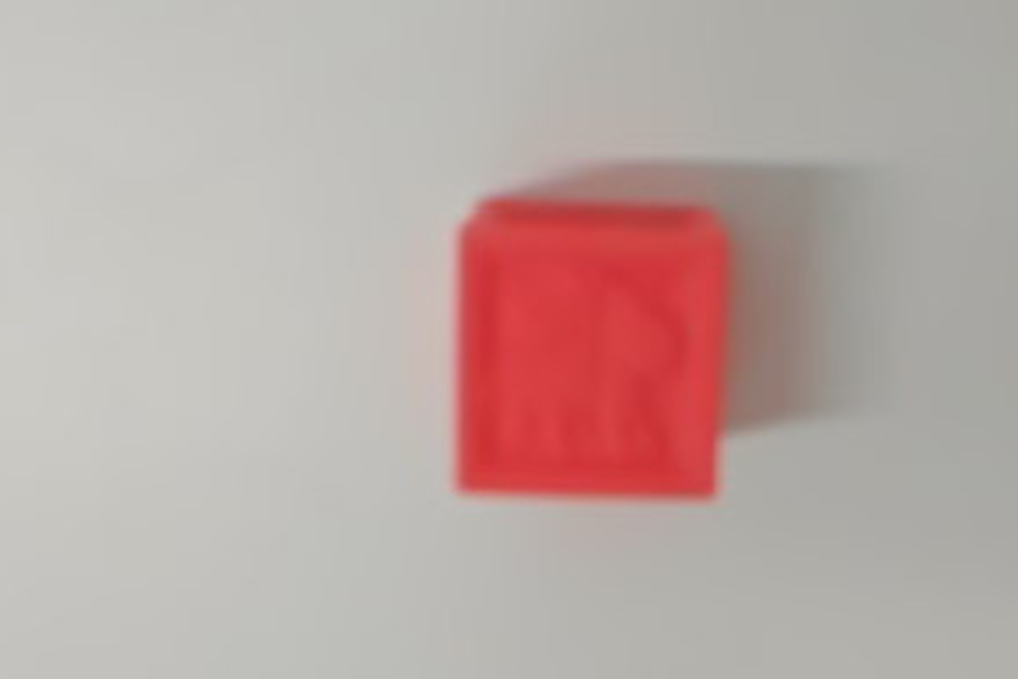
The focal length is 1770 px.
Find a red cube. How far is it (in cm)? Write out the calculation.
Pixel: (592, 306)
Endpoints: (463, 345), (722, 353)
Size in the image = sqrt((722 - 463)^2 + (353 - 345)^2) = 259 px
Real size ≈ 5.2 cm
Distance = focal length * real size / size in the image = 1770 * 5.2 / 259 = 35.5 cm
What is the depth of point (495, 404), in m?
0.355
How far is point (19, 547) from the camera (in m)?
0.420
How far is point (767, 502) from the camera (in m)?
0.416
